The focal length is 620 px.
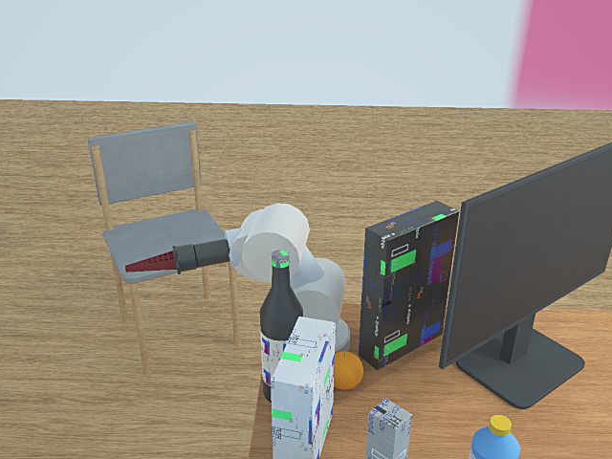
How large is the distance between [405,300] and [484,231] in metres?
0.282

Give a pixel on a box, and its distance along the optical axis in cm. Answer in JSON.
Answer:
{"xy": [303, 390], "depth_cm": 88.9}

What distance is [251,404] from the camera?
2.289 meters

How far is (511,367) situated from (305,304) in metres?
0.426

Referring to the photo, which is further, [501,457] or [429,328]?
[429,328]

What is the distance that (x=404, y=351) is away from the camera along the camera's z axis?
124.8cm

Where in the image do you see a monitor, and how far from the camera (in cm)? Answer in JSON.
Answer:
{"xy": [531, 269], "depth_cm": 108.8}

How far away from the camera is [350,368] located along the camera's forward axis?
44.67 inches

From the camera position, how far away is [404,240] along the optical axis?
1.101 m

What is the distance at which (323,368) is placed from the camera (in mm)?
957

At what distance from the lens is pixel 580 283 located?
1249mm

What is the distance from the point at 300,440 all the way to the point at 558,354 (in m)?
0.605

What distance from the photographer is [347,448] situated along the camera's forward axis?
41.15 inches

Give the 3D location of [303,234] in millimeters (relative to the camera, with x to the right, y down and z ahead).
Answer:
(-5, 10, 1170)

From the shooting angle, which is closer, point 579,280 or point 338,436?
point 338,436

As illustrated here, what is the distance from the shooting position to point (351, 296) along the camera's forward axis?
113.72 inches

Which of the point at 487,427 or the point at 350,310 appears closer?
the point at 487,427

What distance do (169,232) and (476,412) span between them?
1642 millimetres

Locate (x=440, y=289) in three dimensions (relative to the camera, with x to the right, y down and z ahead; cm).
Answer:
(27.0, 12.0, 123.7)
